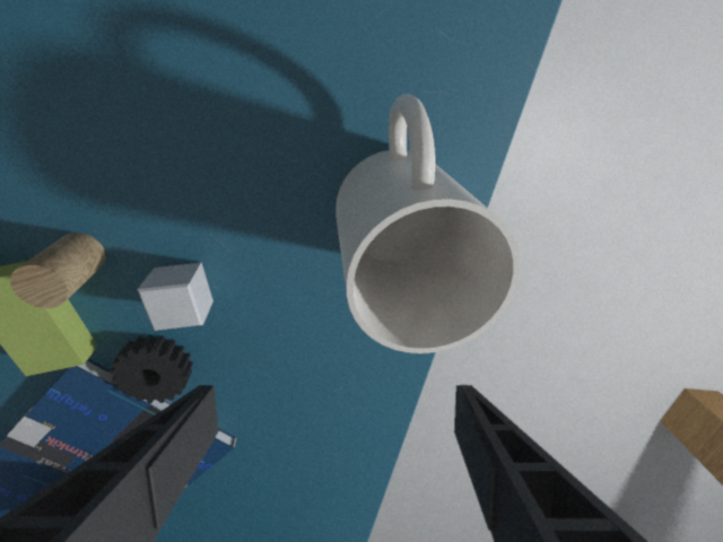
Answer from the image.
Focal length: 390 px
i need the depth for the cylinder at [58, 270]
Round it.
Roughly 0.22 m from the viewpoint.
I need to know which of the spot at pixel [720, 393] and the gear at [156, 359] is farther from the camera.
I think the spot at pixel [720, 393].
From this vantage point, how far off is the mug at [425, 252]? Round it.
It's roughly 0.28 m from the lens.
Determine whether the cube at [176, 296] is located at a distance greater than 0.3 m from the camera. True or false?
False
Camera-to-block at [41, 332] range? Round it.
Close to 0.26 m.
